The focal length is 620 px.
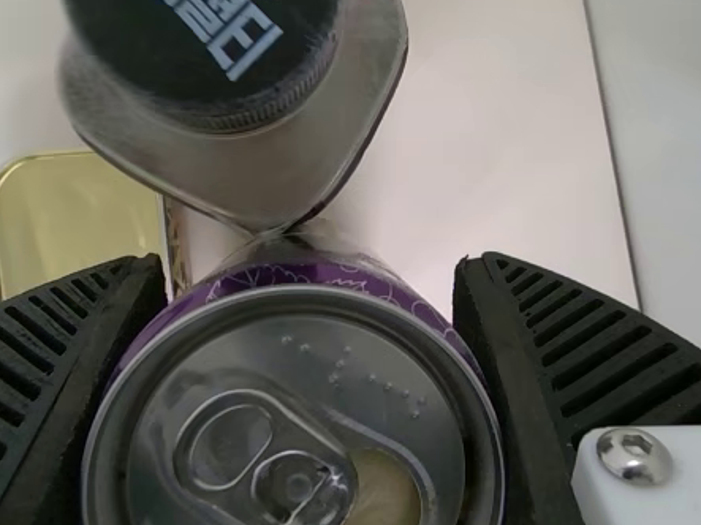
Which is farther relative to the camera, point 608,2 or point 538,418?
point 608,2

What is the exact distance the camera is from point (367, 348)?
85mm

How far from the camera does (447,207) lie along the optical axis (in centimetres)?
25.4

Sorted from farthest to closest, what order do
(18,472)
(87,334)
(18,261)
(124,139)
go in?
(18,261) → (124,139) → (87,334) → (18,472)

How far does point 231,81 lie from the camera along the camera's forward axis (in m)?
0.085

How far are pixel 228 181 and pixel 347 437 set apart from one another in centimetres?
6.0

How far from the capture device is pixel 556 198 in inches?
10.12

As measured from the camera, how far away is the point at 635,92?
236 mm

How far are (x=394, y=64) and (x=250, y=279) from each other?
6.2cm

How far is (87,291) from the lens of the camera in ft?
0.338

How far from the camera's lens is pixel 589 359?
0.280ft

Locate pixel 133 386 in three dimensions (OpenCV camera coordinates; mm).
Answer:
(-28, 16, 82)

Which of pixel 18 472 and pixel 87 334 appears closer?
pixel 18 472

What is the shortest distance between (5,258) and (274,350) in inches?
5.88

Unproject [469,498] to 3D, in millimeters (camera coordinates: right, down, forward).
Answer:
(16, 32, 85)

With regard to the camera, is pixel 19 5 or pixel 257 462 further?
pixel 19 5

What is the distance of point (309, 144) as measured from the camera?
0.118 metres

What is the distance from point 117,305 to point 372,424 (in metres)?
0.045

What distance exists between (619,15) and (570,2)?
0.025 m

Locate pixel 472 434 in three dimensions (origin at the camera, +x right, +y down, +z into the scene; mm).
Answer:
(17, 23, 85)

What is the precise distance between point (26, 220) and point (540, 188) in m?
0.192

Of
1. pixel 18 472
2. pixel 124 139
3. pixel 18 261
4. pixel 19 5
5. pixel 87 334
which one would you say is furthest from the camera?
pixel 19 5

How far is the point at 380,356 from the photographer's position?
3.36 inches
